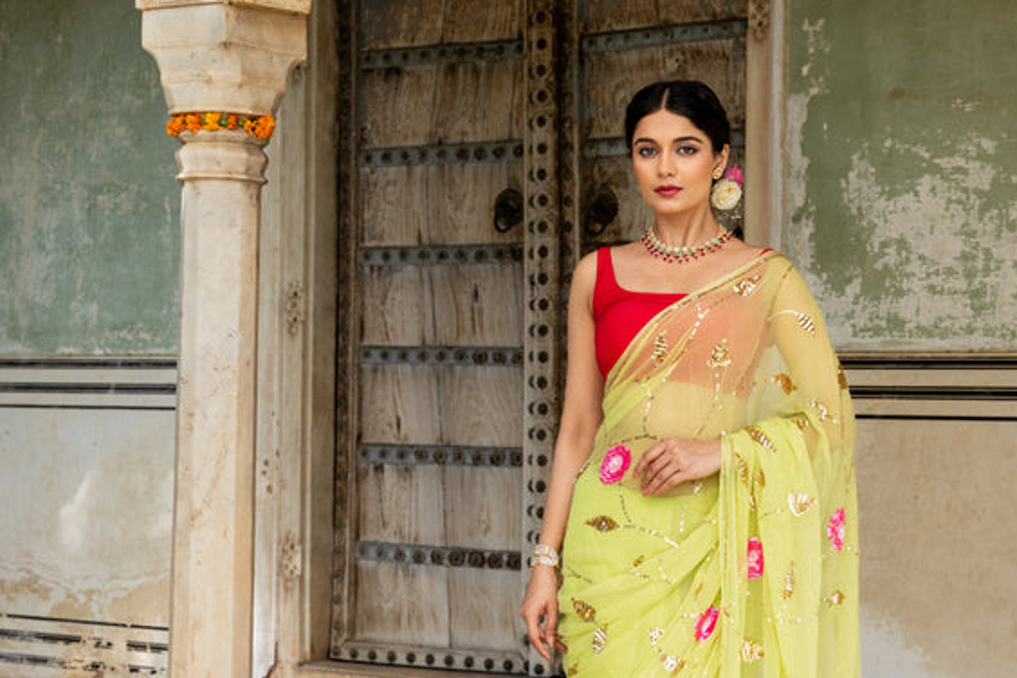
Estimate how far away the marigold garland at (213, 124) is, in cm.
423.0
